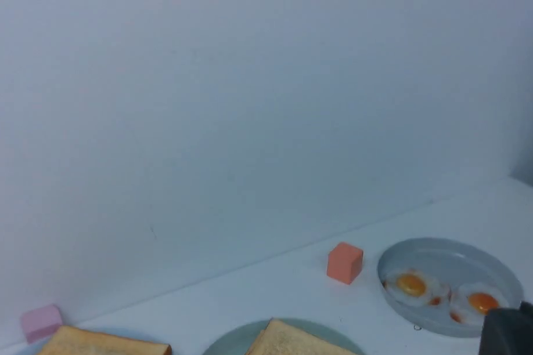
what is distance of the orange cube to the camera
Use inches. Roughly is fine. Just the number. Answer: 27
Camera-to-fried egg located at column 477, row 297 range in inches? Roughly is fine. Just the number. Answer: 26
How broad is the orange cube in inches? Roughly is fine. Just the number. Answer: 2
